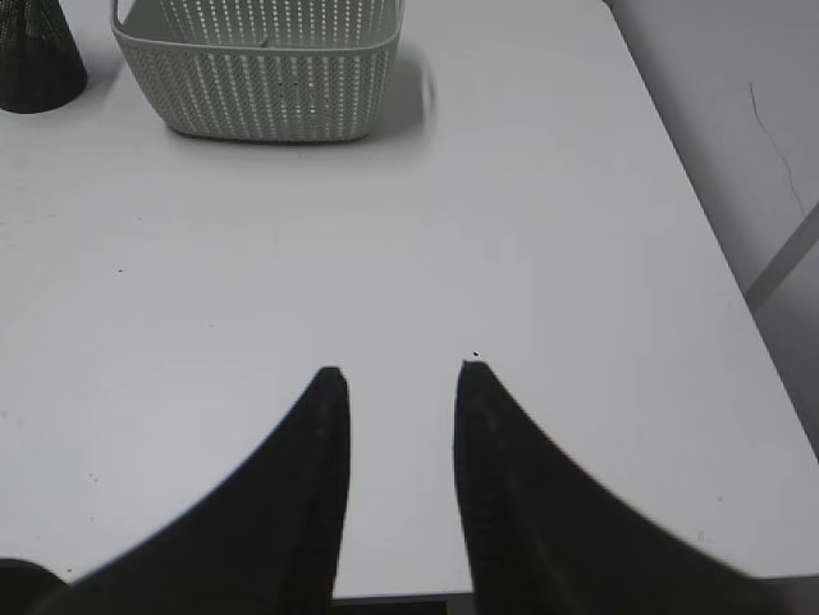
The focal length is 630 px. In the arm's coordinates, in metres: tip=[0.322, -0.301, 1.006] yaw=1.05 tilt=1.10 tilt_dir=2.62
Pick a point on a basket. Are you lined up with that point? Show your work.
Basket: pixel (262, 65)
Where the gripper would land, going straight down: below the picture
Offset right in the picture ≈ -0.091 m
Offset up in the picture ≈ 0.327 m
Picture right, in the arm's axes = (cos(yaw), sin(yaw)) = (cos(1.05), sin(1.05)) = (0.498, 0.867)
Picture up, in the arm's axes = (-sin(yaw), cos(yaw)) = (-0.867, 0.498)
Move = offset right × picture right + offset up × picture up = -0.091 × (0.498, 0.867) + 0.327 × (-0.867, 0.498) = (-0.329, 0.084) m
Target = tip + move = (0.322, -0.301) + (-0.329, 0.084) = (-0.007, -0.217) m
Length of the move = √((-0.329)² + 0.084²) = 0.340 m
Lined up (within 0.02 m)? 0.340 ≥ 0.02, so no
